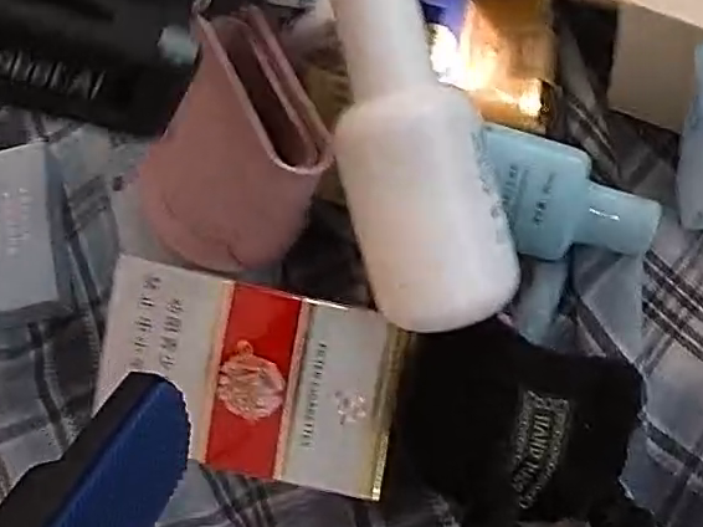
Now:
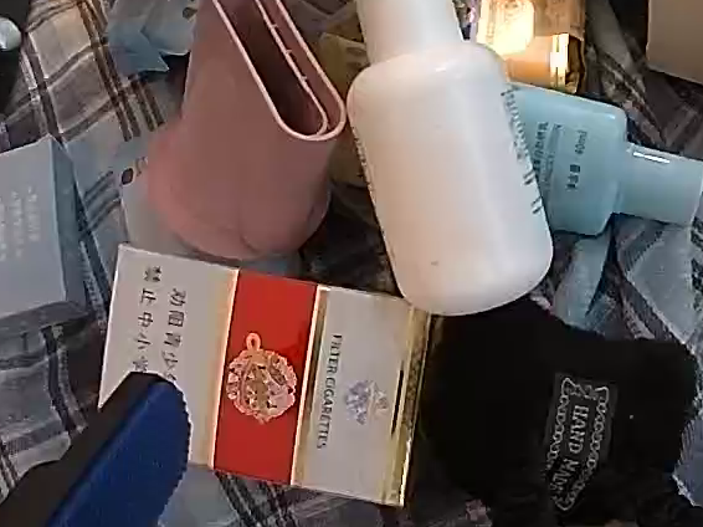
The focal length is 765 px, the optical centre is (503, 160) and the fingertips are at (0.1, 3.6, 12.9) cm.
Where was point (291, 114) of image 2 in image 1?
[282, 147]
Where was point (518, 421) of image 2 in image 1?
[485, 428]
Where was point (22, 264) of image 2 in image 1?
[14, 261]
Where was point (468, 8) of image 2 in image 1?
[447, 46]
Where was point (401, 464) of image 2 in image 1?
[377, 462]
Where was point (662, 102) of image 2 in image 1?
[621, 139]
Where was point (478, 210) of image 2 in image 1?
[453, 239]
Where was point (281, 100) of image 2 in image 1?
[272, 129]
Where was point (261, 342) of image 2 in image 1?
[252, 348]
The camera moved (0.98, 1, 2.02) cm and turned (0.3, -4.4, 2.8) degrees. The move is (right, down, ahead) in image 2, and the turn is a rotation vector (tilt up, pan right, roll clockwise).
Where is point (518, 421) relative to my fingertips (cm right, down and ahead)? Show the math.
In image 1: (485, 428)
Lens distortion: small
Without the rotation = (485, 428) rotated by (-0.3, 4.4, -2.8) degrees = (557, 432)
Parallax in x = 557 − 518 = 39 px
Pixels from centre = 557 − 503 = 54 px
Depth = (focal length × move right − pixels from centre × move ahead) ÷ parallax = (765 × 0.98 − 54 × 2.02) ÷ 39 = (749.7 − 109.08) ÷ 39 = 640.62 ÷ 39 = 16.4 cm
Right of the camera ≈ 0.3 cm
Down from the camera ≈ 5.8 cm
From the fingertips = (right, down, depth) − fingertips = (0.3, 5.8, 16.4) − (0.1, 3.6, 12.9) = (0.2, 2.2, 3.5) cm
If I closed now, would that point be between the fingertips? no
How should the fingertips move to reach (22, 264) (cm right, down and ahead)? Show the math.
In image 1: (14, 261)
Lens distortion: noticeable, but triangulation still works here
Without the rotation = (14, 261) rotated by (-0.3, 4.4, -2.8) degrees = (98, 282)
Parallax in x = 98 − 22 = 76 px
Pixels from centre = 98 − 503 = -405 px
Depth = (focal length × move right − pixels from centre × move ahead) ÷ parallax = (765 × 0.98 − (-405) × 2.02) ÷ 76 = (749.7 − (-818.1)) ÷ 76 = 1567.8 ÷ 76 = 20.6 cm
Right of the camera ≈ -15.2 cm
Down from the camera ≈ 3.3 cm
From the fingertips = (right, down, depth) − fingertips = (-15.2, 3.3, 20.6) − (0.1, 3.6, 12.9) = (-15.3, -0.3, 7.7) cm
If I closed now, would that point be between the fingertips? no
